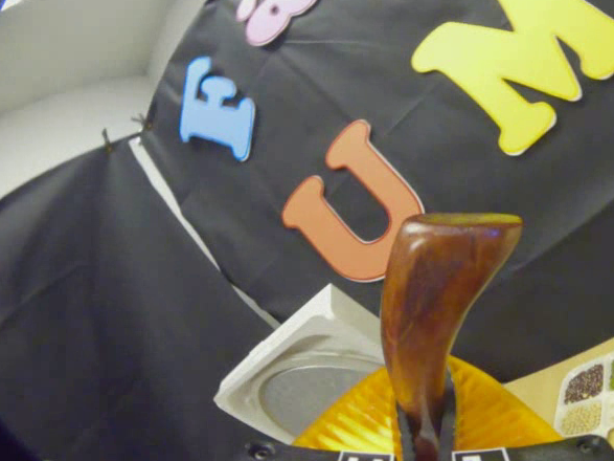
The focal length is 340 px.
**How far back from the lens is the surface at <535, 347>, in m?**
approximately 0.482m

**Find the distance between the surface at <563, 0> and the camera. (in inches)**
approximately 11.9in

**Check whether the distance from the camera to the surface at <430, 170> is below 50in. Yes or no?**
yes

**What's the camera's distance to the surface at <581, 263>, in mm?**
approximately 413mm

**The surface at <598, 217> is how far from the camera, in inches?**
approximately 14.9in

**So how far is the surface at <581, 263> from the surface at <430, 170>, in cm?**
approximately 32.4cm

